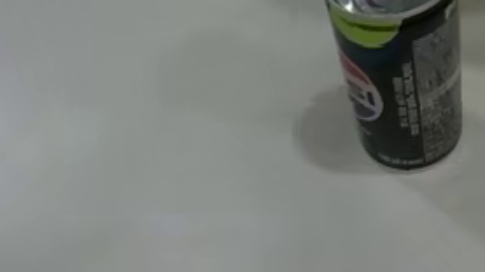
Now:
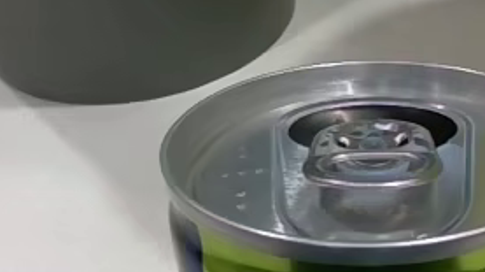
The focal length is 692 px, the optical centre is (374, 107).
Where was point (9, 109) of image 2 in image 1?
out of view
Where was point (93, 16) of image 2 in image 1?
out of view
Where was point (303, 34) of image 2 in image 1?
out of view
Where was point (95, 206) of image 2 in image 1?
out of view
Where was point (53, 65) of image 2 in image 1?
out of view
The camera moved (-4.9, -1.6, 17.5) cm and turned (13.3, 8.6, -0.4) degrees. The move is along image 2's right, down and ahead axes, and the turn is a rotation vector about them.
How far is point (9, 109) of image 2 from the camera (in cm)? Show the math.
Same point in image 1: out of view, so can't triangulate
Depth ≈ 29.9 cm
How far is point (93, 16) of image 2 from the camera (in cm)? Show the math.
Same point in image 1: out of view, so can't triangulate
Depth ≈ 27.1 cm
